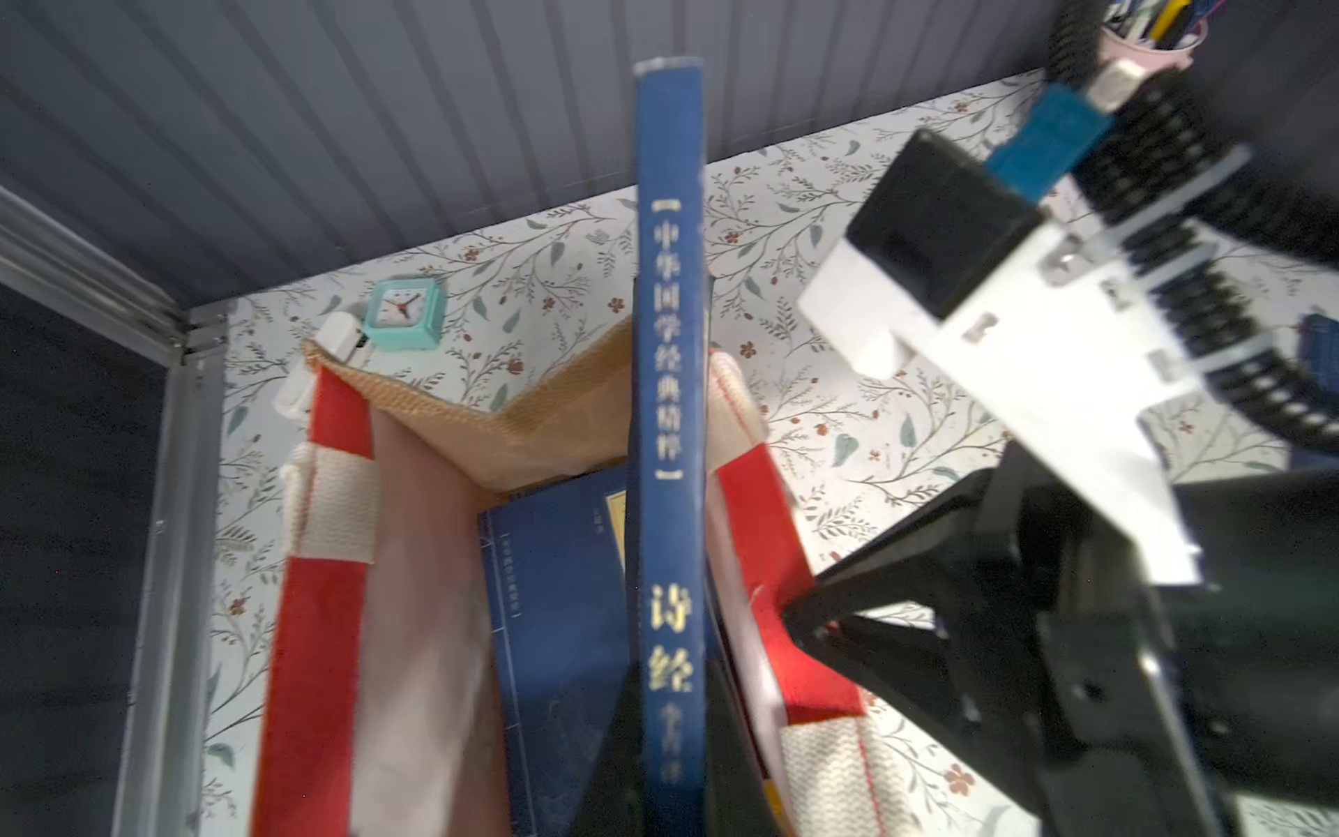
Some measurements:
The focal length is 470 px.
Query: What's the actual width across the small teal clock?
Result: 2.8 inches.
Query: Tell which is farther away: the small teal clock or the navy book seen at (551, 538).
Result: The small teal clock.
